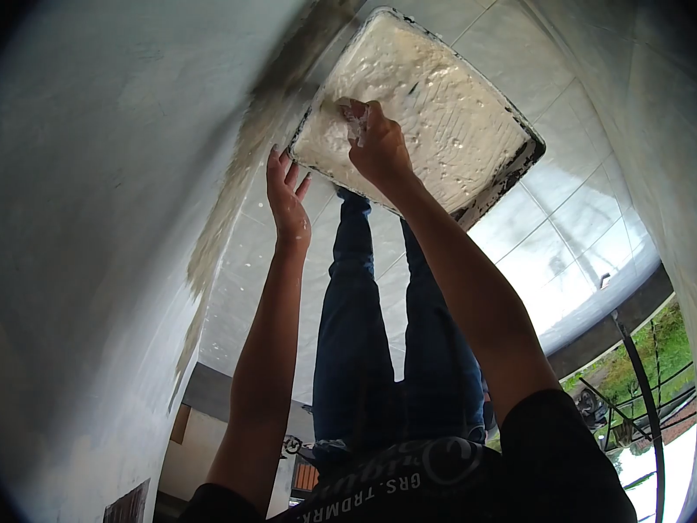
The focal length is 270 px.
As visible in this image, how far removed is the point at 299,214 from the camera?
319mm

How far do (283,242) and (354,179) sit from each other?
0.175 metres

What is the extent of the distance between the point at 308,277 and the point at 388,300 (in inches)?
16.96

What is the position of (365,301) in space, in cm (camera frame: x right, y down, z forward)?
(3.9, 9.0, 60.0)

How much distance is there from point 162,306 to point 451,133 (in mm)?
708

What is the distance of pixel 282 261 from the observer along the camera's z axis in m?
0.330

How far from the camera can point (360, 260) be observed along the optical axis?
0.700m

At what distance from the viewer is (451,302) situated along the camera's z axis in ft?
0.963

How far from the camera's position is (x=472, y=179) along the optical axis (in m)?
0.427

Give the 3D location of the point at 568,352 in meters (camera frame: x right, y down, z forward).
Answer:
(1.701, 0.692, 1.454)

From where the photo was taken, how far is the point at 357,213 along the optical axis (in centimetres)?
84.1

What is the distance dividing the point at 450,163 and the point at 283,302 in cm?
35.2

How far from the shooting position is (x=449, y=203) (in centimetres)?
46.6

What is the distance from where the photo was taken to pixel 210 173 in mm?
457

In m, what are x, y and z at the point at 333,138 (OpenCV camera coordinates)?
(-0.025, -0.199, 0.400)

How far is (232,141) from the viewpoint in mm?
472

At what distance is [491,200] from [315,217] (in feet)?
2.448
